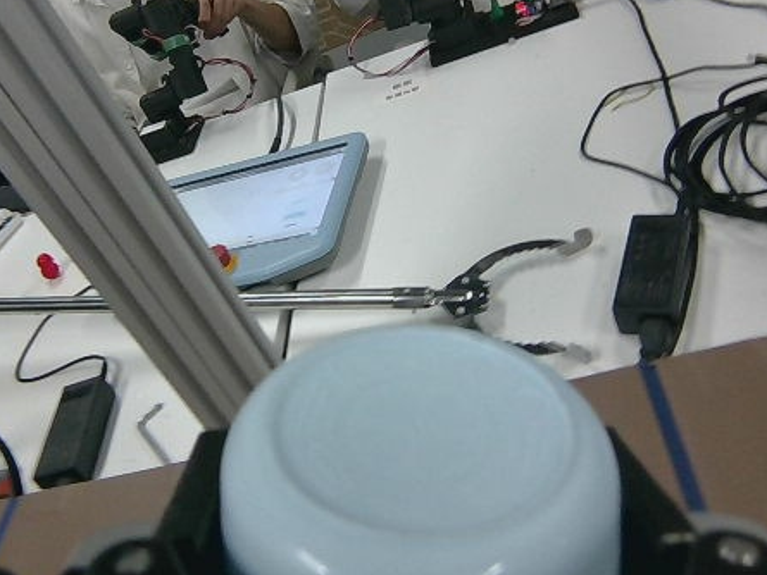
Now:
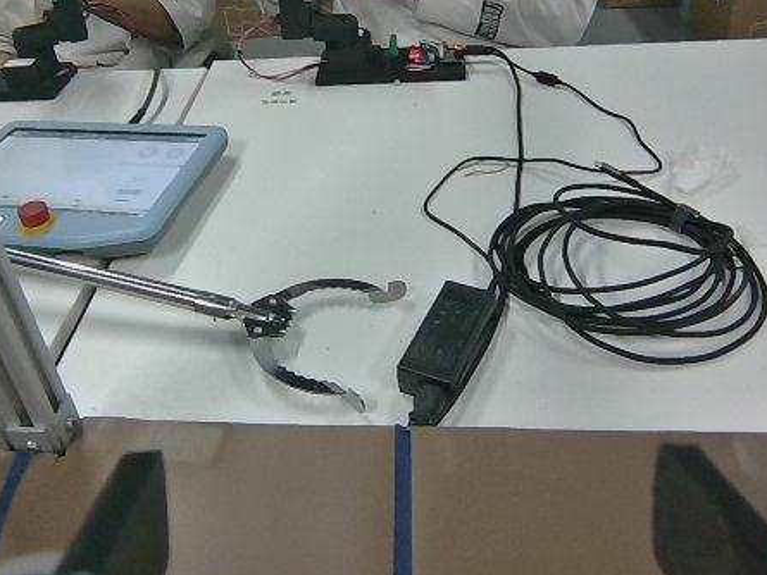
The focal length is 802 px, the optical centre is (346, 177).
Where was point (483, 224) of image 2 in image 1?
[649, 152]
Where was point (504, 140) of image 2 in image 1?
[640, 64]
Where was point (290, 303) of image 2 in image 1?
[482, 278]
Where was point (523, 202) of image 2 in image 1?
[682, 118]
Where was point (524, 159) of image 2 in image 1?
[668, 76]
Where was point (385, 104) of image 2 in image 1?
[506, 64]
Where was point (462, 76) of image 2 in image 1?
[575, 15]
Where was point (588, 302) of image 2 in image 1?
out of view
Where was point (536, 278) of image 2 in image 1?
[723, 188]
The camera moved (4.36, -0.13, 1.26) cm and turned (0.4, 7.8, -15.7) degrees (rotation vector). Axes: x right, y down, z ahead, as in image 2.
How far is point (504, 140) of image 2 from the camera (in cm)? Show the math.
Same point in image 1: (640, 64)
Lens distortion: small
Corrected for the turn = (640, 64) rotated by (-0.4, -7.8, 15.7) degrees = (540, 140)
Parallax in x = 540 - 504 = 36 px
Pixels from centre = 540 - 346 = 194 px
Depth = (focal length × move right - pixels from centre × move ahead) / parallax = (802 × 4.36 - 194 × 1.26) / 36 = (3496.72 - 244.44) / 36 = 3252.28 / 36 = 90.3 cm
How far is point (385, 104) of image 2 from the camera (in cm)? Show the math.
Same point in image 1: (506, 64)
Lens distortion: small
Corrected for the turn = (506, 64) rotated by (-0.4, -7.8, 15.7) degrees = (419, 104)
Parallax in x = 419 - 385 = 34 px
Pixels from centre = 419 - 346 = 73 px
Depth = (focal length × move right - pixels from centre × move ahead) / parallax = (802 × 4.36 - 73 × 1.26) / 34 = (3496.72 - 91.98) / 34 = 3404.74 / 34 = 100.1 cm
